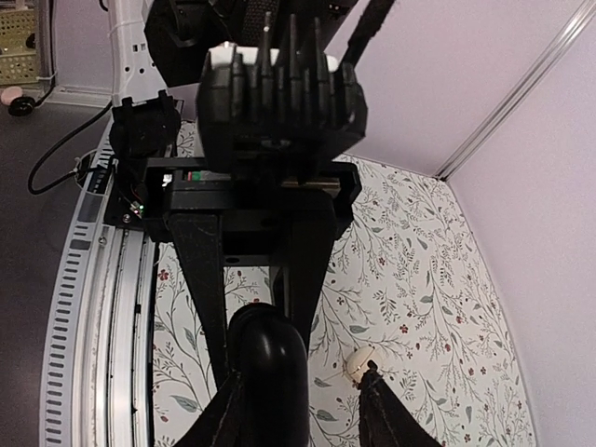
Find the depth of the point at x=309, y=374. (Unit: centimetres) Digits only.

38.2

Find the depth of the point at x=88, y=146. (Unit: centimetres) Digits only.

43.7

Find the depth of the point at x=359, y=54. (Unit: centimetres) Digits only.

8.0

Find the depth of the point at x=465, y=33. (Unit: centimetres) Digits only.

51.8

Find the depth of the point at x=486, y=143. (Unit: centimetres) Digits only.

73.9

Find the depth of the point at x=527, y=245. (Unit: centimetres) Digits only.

60.3

